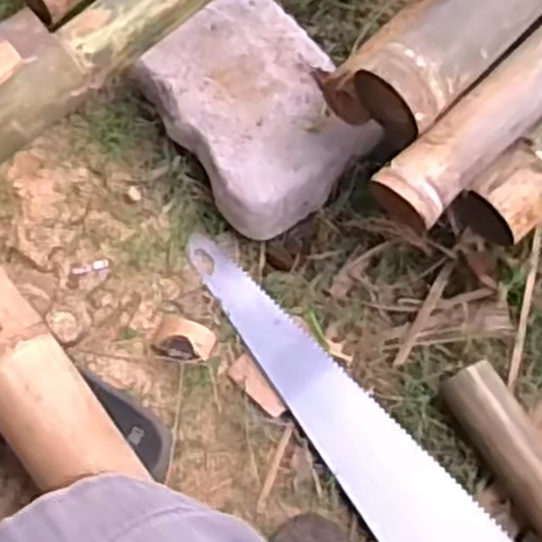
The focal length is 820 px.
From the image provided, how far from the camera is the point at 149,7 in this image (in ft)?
2.338

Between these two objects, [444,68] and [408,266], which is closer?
[444,68]

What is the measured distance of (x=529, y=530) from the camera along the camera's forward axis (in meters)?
0.805

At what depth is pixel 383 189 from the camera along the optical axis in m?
0.703

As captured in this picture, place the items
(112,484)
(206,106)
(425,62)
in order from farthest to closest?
(206,106)
(425,62)
(112,484)

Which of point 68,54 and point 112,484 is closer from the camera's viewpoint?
point 112,484

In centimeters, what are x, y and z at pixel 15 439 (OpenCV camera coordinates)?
(-22.8, 15.0, 72.3)

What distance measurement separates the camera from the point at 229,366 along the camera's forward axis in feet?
2.854

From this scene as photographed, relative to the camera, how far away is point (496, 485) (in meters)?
0.824

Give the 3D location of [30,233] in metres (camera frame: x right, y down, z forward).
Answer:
(-0.269, -0.043, 0.898)

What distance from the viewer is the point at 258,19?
918 mm

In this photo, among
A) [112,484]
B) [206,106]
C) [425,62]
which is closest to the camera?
[112,484]

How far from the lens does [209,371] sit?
0.864 meters

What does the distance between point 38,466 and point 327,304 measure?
0.346m

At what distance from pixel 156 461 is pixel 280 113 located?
0.380 meters

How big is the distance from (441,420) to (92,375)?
0.360m

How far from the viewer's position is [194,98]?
87.2 centimetres

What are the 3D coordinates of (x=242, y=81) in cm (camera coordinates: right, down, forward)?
(-3.1, -20.5, 87.8)

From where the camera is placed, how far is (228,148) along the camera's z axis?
851 mm

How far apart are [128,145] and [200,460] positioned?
14.29 inches

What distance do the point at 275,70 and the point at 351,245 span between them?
21.1 cm

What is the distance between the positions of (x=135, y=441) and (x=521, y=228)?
0.424 metres
